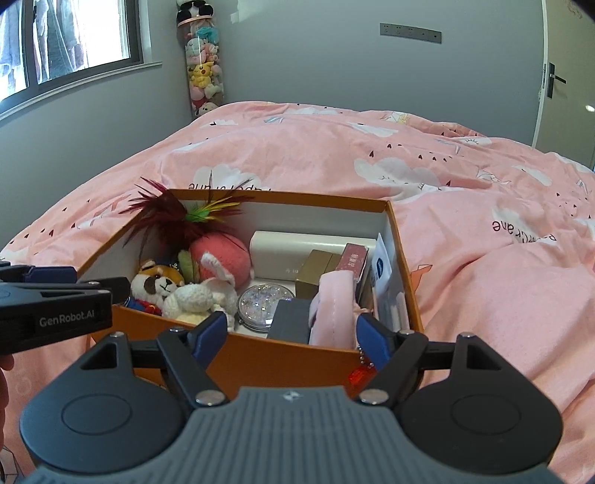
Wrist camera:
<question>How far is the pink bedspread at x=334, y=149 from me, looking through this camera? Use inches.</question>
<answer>Estimated at 20.9 inches.</answer>
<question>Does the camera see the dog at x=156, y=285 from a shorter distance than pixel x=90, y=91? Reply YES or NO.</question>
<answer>YES</answer>
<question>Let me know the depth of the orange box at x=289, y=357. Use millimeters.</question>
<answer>Looks like 148 millimeters.</answer>
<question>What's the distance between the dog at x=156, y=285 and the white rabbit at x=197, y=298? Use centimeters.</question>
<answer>Close to 7.8 centimeters.</answer>
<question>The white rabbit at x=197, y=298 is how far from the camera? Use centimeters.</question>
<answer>23.6 centimeters.</answer>
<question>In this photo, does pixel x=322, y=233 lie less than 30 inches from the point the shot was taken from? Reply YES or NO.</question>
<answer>YES</answer>
